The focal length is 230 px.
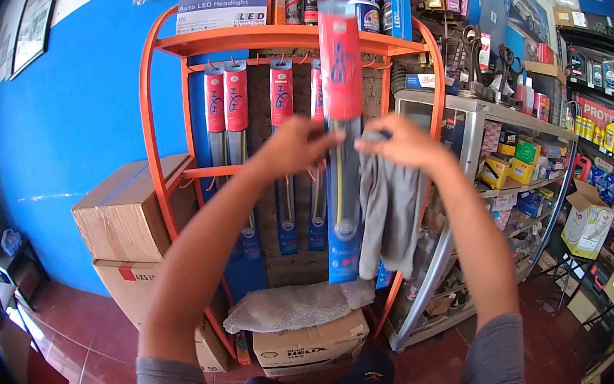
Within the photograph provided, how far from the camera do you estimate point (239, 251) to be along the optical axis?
84.1cm

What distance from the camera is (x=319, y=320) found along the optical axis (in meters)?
0.691

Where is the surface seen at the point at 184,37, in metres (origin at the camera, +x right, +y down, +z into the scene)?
(-0.272, -0.335, 0.364)

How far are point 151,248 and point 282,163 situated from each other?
39.7 cm

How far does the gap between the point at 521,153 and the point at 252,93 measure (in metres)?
1.058

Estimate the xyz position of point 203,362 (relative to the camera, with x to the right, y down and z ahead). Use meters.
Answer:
(-0.433, 0.720, 0.692)

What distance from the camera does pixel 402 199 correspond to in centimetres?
37.6

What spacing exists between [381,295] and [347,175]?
85.4cm

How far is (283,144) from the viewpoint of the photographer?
0.304 m

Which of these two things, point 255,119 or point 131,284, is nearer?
point 131,284

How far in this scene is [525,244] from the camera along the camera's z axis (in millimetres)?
813

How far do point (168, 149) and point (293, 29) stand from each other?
570 mm

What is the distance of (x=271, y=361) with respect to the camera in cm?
67.5

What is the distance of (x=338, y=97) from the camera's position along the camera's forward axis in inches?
13.21

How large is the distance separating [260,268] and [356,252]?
2.143ft

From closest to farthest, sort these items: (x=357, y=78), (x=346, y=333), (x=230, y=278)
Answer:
1. (x=357, y=78)
2. (x=346, y=333)
3. (x=230, y=278)

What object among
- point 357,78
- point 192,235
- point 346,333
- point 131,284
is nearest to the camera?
point 192,235

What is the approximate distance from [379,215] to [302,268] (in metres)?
0.737

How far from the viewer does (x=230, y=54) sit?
0.577 m

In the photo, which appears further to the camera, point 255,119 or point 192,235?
point 255,119

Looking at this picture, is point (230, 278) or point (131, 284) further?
point (230, 278)

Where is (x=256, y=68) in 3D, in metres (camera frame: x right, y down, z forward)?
(-0.163, -0.392, 0.646)

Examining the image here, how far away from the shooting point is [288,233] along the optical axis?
85.2 cm
